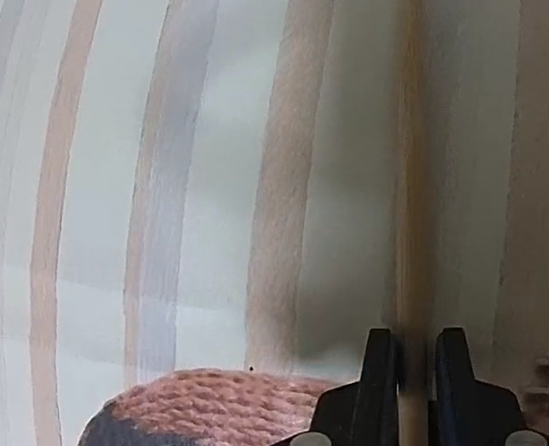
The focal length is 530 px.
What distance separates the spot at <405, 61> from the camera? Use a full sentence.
Seen from the camera, the spot at <405, 61> lies at a depth of 13.1 centimetres.
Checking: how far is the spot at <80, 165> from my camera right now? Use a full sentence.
Relative to the camera, the spot at <80, 165> sits at a depth of 15.9 centimetres.
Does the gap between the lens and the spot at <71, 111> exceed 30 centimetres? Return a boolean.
false
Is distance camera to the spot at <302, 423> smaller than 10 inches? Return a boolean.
true
